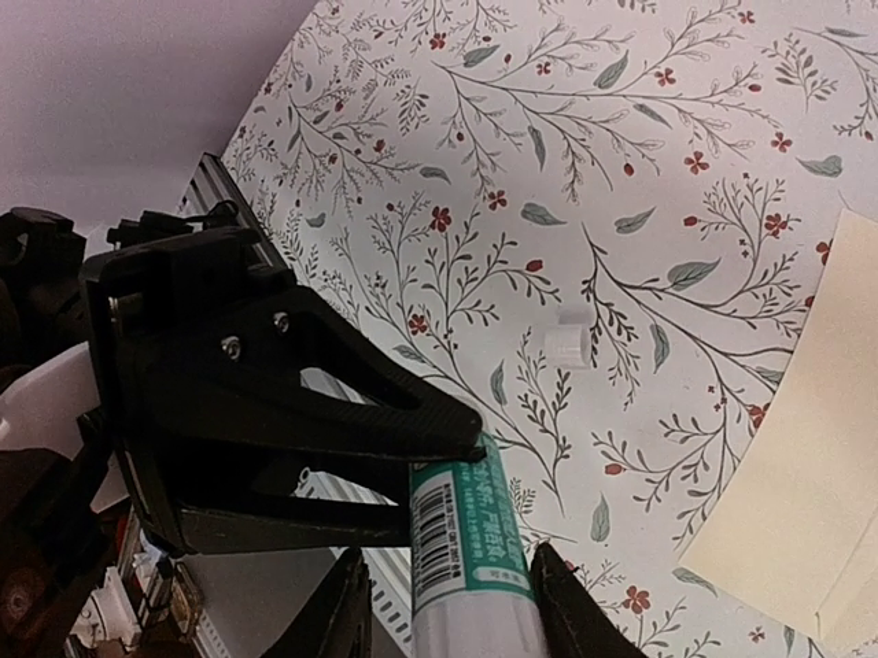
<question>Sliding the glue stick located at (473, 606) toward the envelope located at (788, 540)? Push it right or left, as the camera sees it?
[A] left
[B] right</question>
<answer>[B]</answer>
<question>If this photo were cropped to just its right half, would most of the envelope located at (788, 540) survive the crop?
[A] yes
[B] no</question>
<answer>[A]</answer>
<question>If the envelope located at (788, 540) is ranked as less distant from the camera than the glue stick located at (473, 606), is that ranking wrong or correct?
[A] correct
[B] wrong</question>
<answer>[B]</answer>
